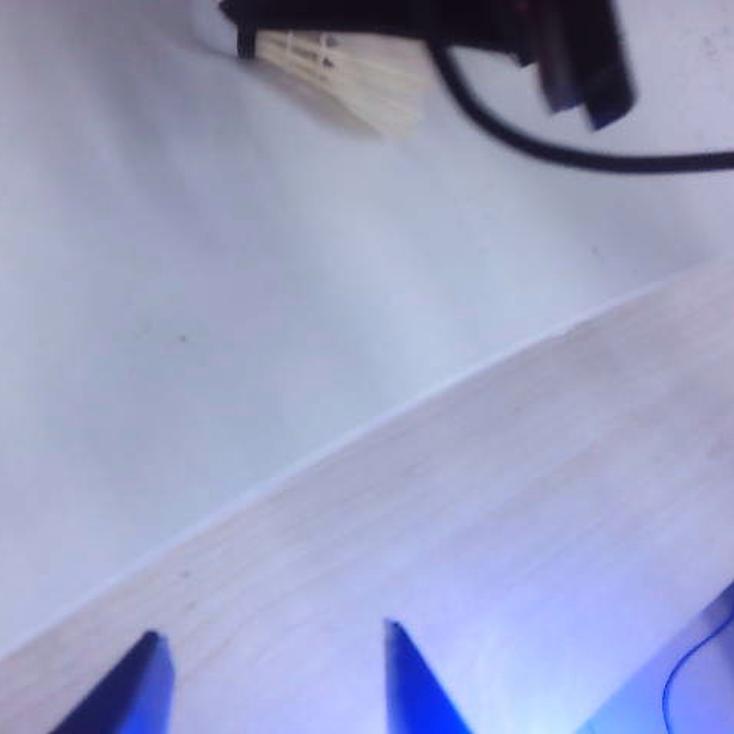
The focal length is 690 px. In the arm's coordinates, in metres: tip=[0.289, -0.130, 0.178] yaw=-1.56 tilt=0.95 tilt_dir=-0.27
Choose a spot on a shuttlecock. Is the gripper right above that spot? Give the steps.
Shuttlecock: at (378, 75)
Where the gripper would land: (161, 648)
Offset right in the picture: about 0.059 m
Offset up in the picture: about 0.216 m
Picture right, in the arm's axes = (cos(yaw), sin(yaw)) = (cos(-1.56), sin(-1.56)) = (0.011, -1.000)
Picture up, in the arm's axes = (-sin(yaw), cos(yaw)) = (1.000, 0.011)
Move = offset right * picture right + offset up * picture up = 0.059 * (0.011, -1.000) + 0.216 * (1.000, 0.011) = (0.217, -0.057) m
New position = tip + move = (0.289, -0.130) + (0.217, -0.057) = (0.506, -0.187) m
Length of the move = sqrt(0.217^2 + (-0.057)^2) = 0.224 m
Lined up (within 0.02 m)? 0.224 >= 0.02, so no
